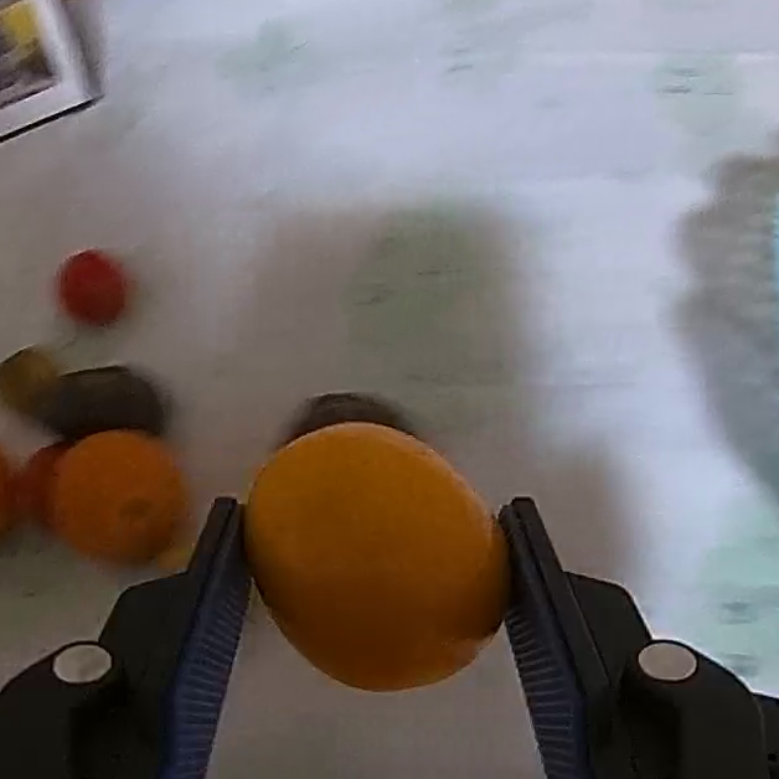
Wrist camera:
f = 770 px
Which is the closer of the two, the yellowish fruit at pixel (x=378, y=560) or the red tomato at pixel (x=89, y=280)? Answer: yellowish fruit
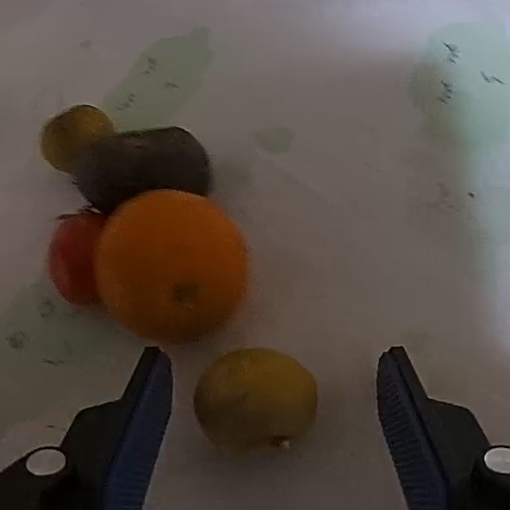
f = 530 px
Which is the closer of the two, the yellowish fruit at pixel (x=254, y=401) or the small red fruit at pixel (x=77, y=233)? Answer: yellowish fruit
